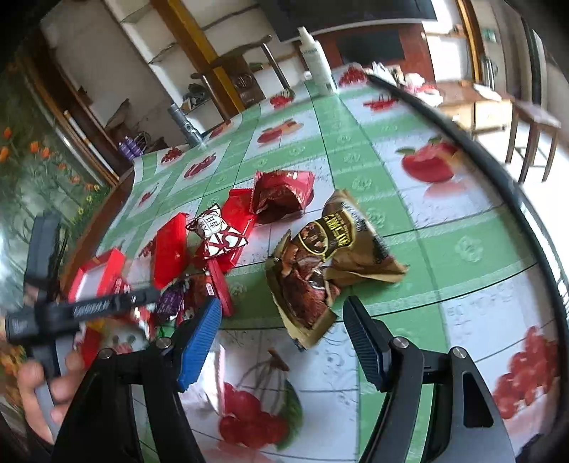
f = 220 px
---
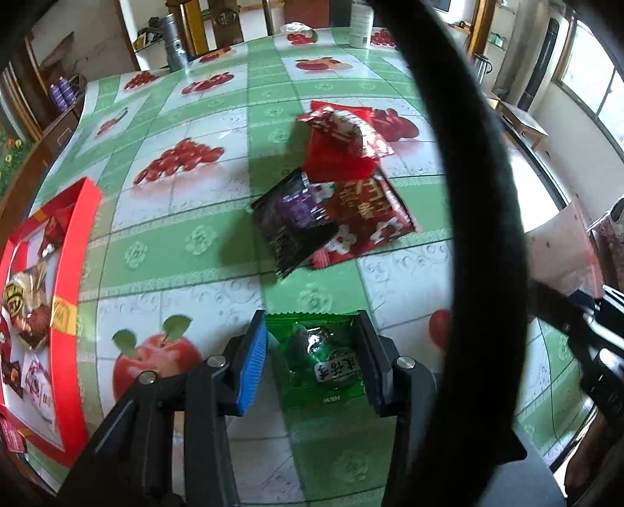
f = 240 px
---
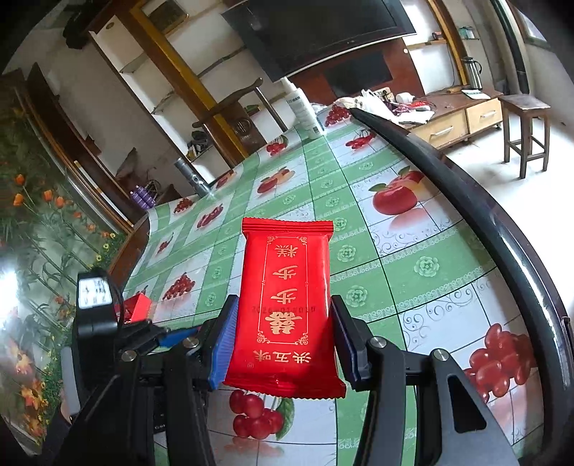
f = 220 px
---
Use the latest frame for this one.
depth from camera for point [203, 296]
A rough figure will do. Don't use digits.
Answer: thirty centimetres
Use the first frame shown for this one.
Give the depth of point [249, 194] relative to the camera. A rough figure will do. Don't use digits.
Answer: twenty-five centimetres
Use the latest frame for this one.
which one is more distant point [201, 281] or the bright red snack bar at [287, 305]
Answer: point [201, 281]
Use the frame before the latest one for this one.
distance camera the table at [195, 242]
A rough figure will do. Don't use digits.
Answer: fifteen centimetres
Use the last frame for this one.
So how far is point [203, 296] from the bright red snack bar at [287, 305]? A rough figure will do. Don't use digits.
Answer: twenty-three centimetres
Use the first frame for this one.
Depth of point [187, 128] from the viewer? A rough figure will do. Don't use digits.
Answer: fifty-three centimetres
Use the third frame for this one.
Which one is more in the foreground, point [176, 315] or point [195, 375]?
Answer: point [195, 375]
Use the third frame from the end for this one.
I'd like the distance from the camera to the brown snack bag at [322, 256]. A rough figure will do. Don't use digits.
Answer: twelve centimetres
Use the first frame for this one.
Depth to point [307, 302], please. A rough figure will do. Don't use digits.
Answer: twelve centimetres
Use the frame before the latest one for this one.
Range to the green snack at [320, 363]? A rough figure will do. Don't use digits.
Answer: ten centimetres
